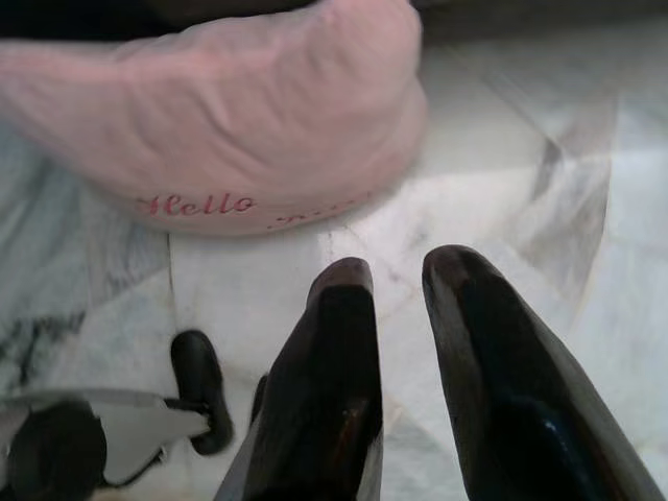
Q: Report the depth value at point [652, 440]. [inches] Round it. Tell me briefly.
A: I'd estimate 26 in.
Q: what is distance of point [481, 310] to the camera
[inches] Round it. Tell me briefly.
A: Close to 3 in.
Q: What's the straight distance from point [21, 328] over to point [286, 360], in inches? Round it. Tell me briefly.
A: 30 in or so.
Q: Tell me how far into the scene point [379, 183] sits, measured from the camera. [inches] Round it. Tell me briefly.
A: Roughly 23 in.
Q: Taking 4 in as the threshold, is point [286, 360] beyond it from the camera? Answer yes or no.
A: no
Q: Estimate the camera's range to point [229, 47]. [inches] Round it. Tell me briefly.
A: Point [229, 47] sits about 15 in away.
Q: Estimate the distance between the camera and point [224, 401]. [inches] Round it. Tell me briefly.
A: It's about 26 in away.
Q: is point [21, 328] closer than 40 in to the camera
Answer yes or no.
A: yes
